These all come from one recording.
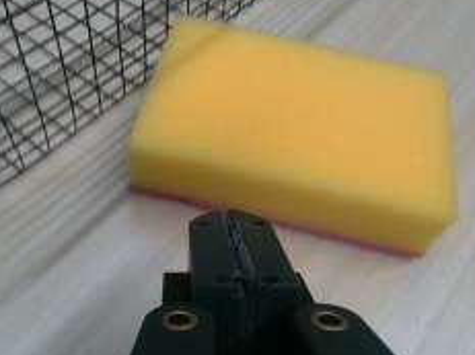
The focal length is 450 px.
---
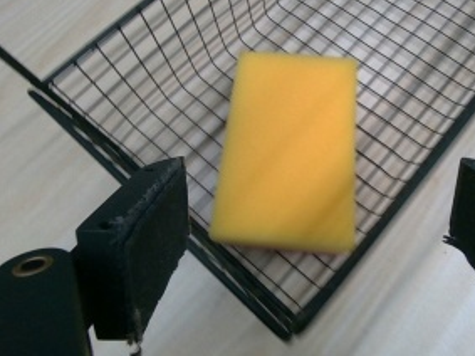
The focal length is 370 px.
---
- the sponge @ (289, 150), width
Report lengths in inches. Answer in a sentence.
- The width of the sponge @ (289, 150) is 2.6 inches.
